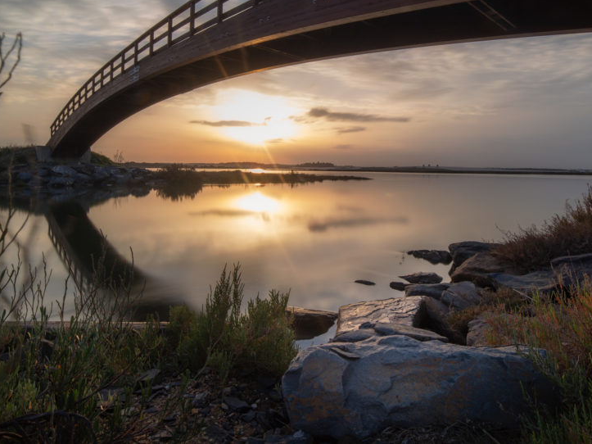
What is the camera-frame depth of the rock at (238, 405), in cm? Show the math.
Edges: (223, 399), (250, 409)
True size across the view ≈ 22.3 cm
Apparent size = √((250 - 223)² + (409 - 399)²) = 29 px
Focal length ≈ 420 px
Distance from the camera = focal length · true size / apparent size = 420 · 22.3 / 29 = 323.0 cm
